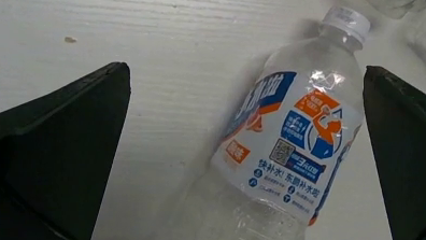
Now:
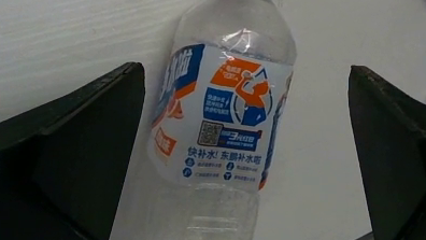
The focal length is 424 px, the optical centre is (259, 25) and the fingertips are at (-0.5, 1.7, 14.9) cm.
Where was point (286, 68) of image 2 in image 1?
[359, 116]
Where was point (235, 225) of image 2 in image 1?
out of view
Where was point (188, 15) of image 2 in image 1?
[280, 51]
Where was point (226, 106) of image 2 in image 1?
[302, 132]
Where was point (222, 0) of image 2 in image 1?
[314, 44]
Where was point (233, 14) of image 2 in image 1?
[324, 56]
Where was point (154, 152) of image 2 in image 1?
[222, 159]
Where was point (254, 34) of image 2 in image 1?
[339, 77]
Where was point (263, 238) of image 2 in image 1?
out of view
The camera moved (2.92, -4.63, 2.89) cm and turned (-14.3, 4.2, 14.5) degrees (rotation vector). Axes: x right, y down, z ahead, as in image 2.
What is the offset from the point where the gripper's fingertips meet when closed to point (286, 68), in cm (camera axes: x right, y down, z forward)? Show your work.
In image 1: (359, 116)
Lens distortion: small
With the camera's turn undone = (359, 116) rotated by (14.3, -4.2, -14.5) degrees = (331, -14)
Parallax in y = -14 - 68 = -82 px
Pixels from centre = -14 - 25 = -39 px
Depth = (focal length * move down - pixels from centre * move ahead) / parallax = (424 * (-4.63) - (-39) * 2.89) / (-82) = (-1963.12 - (-112.71)) / (-82) = -1850.41 / (-82) = 22.6 cm
Right of the camera = (x - centre x) * depth / focal length = (286 - 259) * 22.6 / 424 = 1.4 cm
Down from the camera = (y - centre y) * depth / focal length = (68 - 25) * 22.6 / 424 = 2.3 cm
From the fingertips = (right, down, depth) - fingertips = (1.4, 2.3, 22.6) - (-0.5, 1.7, 14.9) = (1.9, 0.6, 7.7) cm
If I closed now, would that point be between the fingertips? no
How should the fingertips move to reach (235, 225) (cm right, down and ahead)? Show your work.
In image 1: out of view, so can't triangulate
Estimated depth ≈ 22.0 cm
Right of the camera = (x - centre x) * depth / focal length = (235 - 259) * 22.0 / 424 = -1.2 cm
Down from the camera = (y - centre y) * depth / focal length = (225 - 25) * 22.0 / 424 = 10.4 cm
From the fingertips = (right, down, depth) - fingertips = (-1.2, 10.4, 22.0) - (-0.5, 1.7, 14.9) = (-0.7, 8.7, 7.1) cm
If I closed now, would that point be between the fingertips? no
